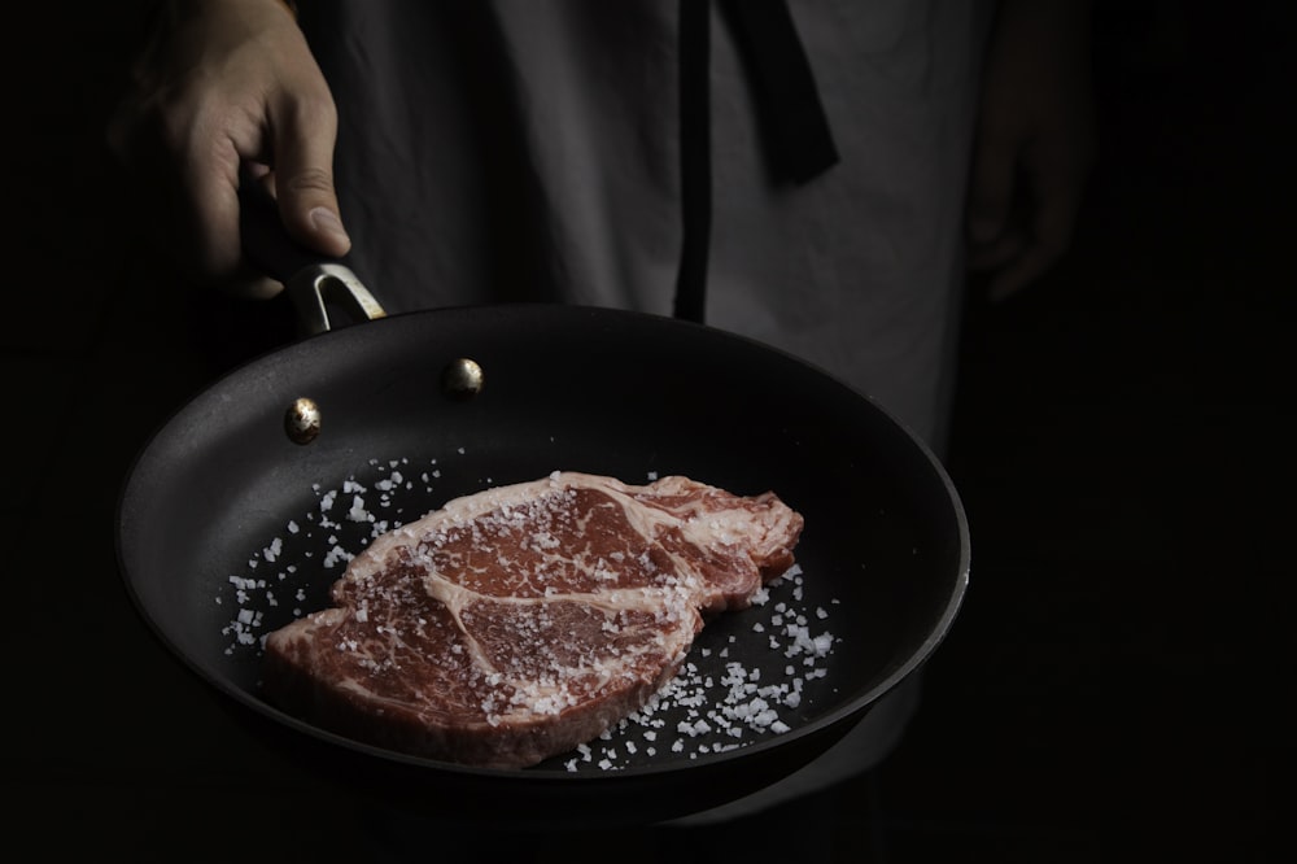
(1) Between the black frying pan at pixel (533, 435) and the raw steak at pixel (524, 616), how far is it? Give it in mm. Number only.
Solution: 111
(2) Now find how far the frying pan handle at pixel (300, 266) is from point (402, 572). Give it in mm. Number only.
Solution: 130
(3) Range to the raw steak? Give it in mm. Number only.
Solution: 692
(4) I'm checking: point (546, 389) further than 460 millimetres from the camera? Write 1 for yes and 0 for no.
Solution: 1
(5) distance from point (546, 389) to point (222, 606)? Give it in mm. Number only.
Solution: 152
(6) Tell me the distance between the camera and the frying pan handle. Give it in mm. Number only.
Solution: 763
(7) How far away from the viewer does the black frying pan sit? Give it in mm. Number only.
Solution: 786
